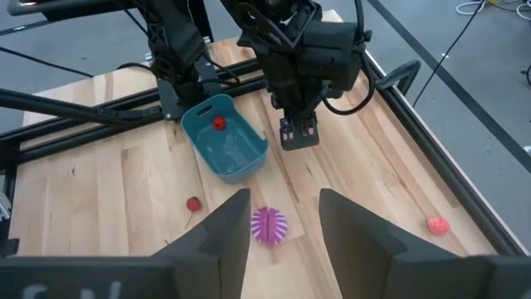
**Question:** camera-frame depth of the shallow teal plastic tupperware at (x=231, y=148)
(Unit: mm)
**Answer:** Roughly 502 mm

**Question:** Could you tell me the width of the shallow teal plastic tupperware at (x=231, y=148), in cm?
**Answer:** Roughly 10 cm

